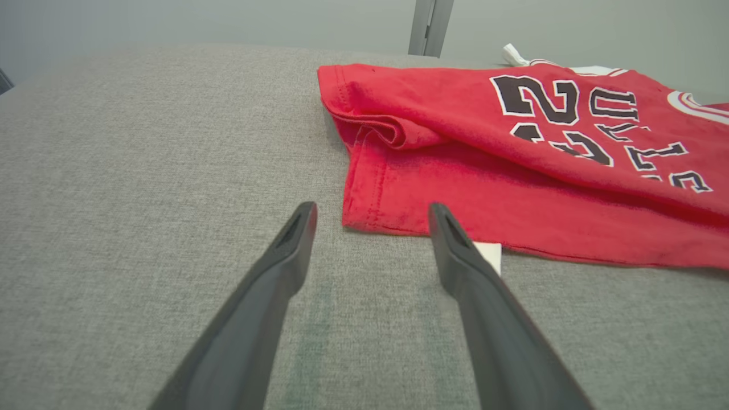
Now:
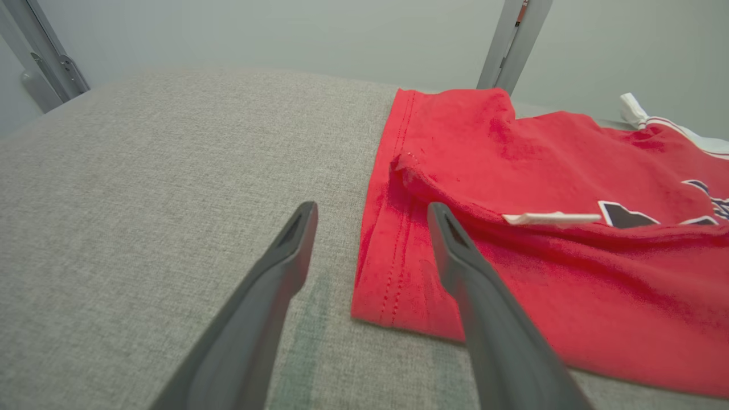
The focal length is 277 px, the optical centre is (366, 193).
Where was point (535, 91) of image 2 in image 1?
[459, 54]
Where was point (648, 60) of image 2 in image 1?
[550, 15]
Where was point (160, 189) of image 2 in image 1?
[121, 145]
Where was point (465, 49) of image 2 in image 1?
[391, 20]
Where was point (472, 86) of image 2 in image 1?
[404, 55]
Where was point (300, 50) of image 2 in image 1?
[237, 36]
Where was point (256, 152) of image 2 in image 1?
[201, 110]
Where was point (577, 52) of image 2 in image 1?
[488, 14]
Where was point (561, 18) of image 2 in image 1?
out of view
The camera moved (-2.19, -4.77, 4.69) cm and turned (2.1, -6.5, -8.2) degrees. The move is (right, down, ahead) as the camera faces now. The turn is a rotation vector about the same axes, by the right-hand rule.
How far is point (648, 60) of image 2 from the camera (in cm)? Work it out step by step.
Same point in image 1: (550, 15)
Lens distortion: too large to triangulate
Depth by eye ≈ 48.4 cm
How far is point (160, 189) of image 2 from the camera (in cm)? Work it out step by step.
Same point in image 1: (121, 145)
Lens distortion: too large to triangulate
Depth by eye ≈ 16.3 cm
